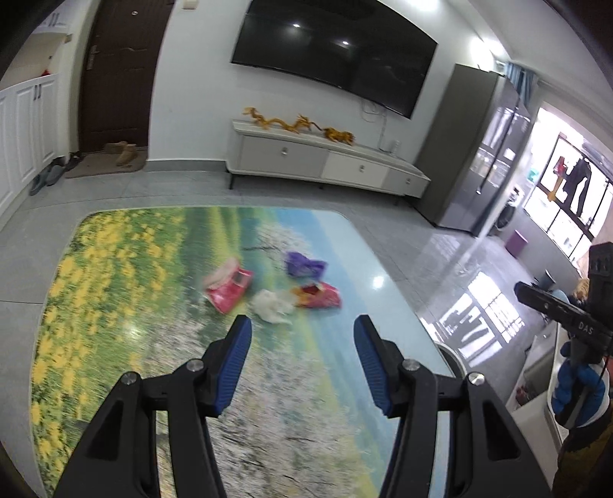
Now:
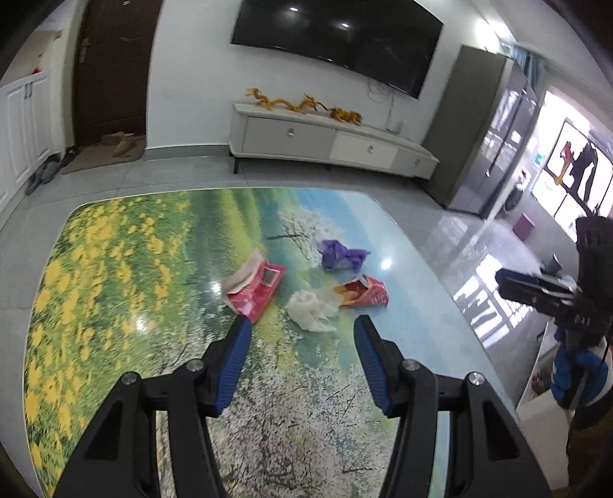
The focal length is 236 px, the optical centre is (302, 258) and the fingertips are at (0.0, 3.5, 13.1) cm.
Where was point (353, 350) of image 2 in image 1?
[305, 341]
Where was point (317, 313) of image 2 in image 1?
[276, 309]
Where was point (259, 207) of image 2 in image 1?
[240, 223]
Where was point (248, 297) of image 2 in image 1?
[223, 293]
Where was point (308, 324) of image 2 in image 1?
[267, 316]
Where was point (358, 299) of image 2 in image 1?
[312, 300]
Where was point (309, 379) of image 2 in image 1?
[265, 359]
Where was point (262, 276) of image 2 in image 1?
[235, 278]
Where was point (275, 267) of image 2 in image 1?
[245, 271]
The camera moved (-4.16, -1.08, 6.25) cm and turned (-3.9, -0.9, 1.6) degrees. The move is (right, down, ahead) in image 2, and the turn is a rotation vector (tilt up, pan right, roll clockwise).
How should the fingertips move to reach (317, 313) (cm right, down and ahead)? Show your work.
In image 1: (276, 309)
Lens distortion: small
Without the rotation = (276, 309) rotated by (3.9, 0.9, -1.6) degrees = (281, 293)
Shift in x = 281 - 317 = -36 px
Pixels from centre = 281 - 302 = -21 px
Depth = (focal length * move right - pixels from centre * move ahead) / shift = (236 * (-4.16) - (-21) * 6.25) / (-36) = (-981.76 - (-131.25)) / (-36) = -850.51 / (-36) = 23.6 cm
Right of the camera: about 1.5 cm
Down from the camera: about 5.7 cm
From the fingertips = (right, down, depth) - fingertips = (1.5, 5.7, 23.6) - (0.0, 3.5, 13.1) = (1.5, 2.2, 10.5) cm
Between the fingers? no
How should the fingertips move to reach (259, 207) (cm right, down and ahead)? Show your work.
In image 1: (240, 223)
Lens distortion: too large to triangulate
Depth: about 35.2 cm
Right of the camera: about -6.6 cm
Down from the camera: about -7.8 cm
From the fingertips = (right, down, depth) - fingertips = (-6.6, -7.8, 35.2) - (0.0, 3.5, 13.1) = (-6.6, -11.3, 22.1) cm
Between the fingers? no
